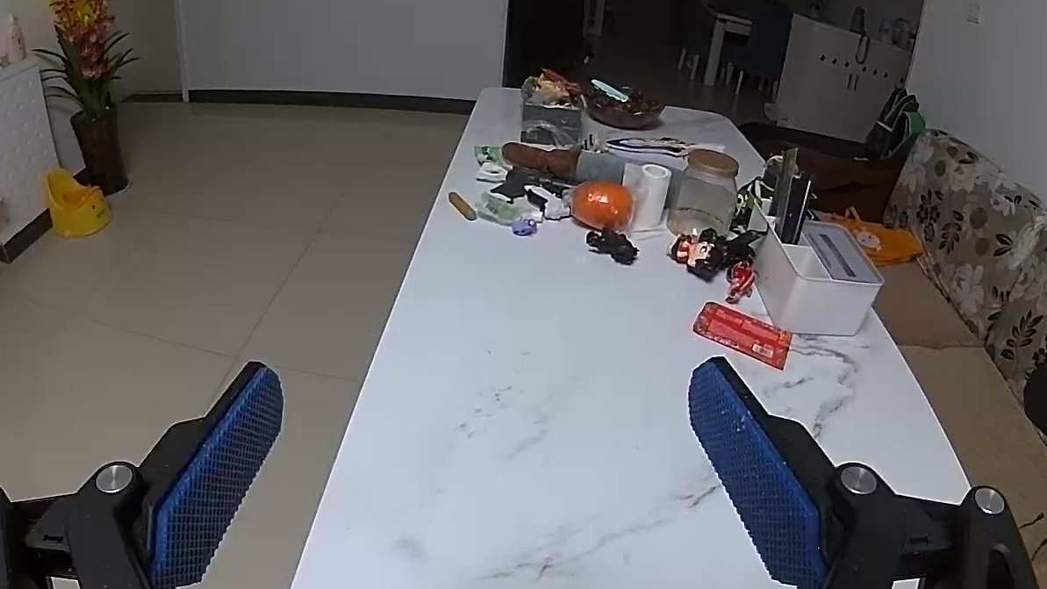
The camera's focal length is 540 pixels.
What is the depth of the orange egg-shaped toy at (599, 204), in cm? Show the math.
True size ≈ 10.5 cm
Edges: (571, 204), (632, 206)
Size in pixels = √((632 − 571)² + (206 − 204)²) = 61 px
Distance from the camera = focal length × true size / size in pixels = 540 × 10.5 / 61 = 93.0 cm
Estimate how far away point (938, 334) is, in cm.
126.0
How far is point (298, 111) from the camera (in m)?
3.532
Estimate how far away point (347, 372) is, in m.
1.566
